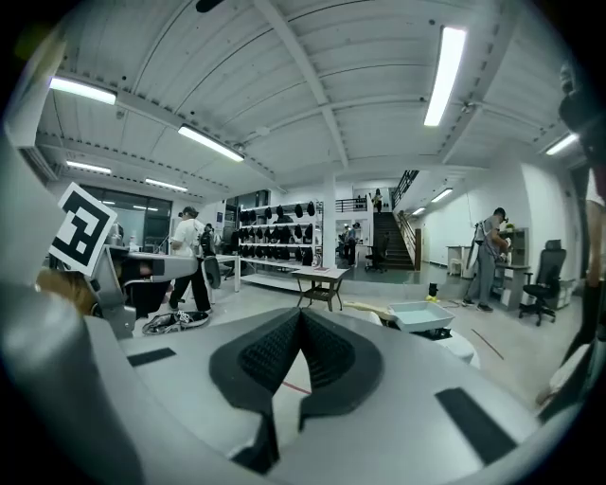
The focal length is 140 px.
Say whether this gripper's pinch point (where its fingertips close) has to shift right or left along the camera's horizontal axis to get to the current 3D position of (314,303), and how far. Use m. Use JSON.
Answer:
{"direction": "right", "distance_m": 0.200}

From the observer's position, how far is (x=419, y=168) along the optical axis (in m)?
2.183

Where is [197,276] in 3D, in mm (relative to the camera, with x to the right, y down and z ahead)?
(-1402, 473, 1606)

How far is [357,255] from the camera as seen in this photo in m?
4.555

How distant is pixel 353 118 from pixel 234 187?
3.911m

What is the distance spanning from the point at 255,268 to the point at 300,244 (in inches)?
70.78

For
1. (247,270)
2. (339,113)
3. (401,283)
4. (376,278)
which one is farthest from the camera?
(247,270)

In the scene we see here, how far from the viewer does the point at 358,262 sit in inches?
180.33

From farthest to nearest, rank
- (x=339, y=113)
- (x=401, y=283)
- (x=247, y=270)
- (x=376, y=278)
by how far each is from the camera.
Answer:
1. (x=247, y=270)
2. (x=376, y=278)
3. (x=401, y=283)
4. (x=339, y=113)

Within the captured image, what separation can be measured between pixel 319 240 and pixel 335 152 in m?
1.818

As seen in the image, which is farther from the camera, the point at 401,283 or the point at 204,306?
the point at 401,283

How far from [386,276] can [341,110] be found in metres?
3.357

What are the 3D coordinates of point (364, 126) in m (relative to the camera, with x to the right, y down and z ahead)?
(0.937, -1.761, 1.758)

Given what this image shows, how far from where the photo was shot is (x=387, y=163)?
241.5cm

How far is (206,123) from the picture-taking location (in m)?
1.577

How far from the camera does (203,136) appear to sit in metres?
1.476

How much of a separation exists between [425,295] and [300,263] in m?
2.509

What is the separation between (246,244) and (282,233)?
38.96 inches

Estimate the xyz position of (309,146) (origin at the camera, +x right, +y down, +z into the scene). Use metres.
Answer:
(0.108, -1.761, 2.385)

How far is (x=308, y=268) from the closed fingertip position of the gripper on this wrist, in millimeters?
2004

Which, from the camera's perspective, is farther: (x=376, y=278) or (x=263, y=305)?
(x=376, y=278)

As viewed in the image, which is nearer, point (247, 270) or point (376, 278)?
point (376, 278)

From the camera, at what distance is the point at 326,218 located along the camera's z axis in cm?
294.4

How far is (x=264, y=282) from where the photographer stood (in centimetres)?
296.6

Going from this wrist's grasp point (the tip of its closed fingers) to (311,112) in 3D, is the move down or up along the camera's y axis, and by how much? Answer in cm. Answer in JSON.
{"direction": "up", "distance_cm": 170.3}

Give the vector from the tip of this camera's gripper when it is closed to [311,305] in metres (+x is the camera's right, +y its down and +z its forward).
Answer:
(0.133, 1.017, 2.113)

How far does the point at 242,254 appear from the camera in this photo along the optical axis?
3206 millimetres
